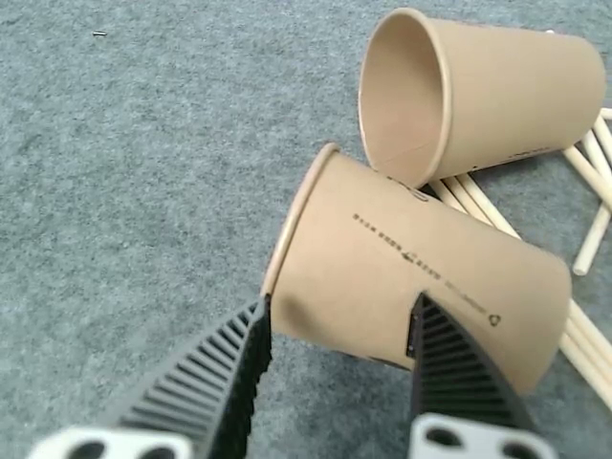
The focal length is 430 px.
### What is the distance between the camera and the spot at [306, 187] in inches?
5.0 in

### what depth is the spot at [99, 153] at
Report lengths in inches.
9.0 in

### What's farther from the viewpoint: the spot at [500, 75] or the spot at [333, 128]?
The spot at [333, 128]

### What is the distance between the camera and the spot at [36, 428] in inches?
6.3 in

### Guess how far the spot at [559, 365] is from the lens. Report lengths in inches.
6.5 in

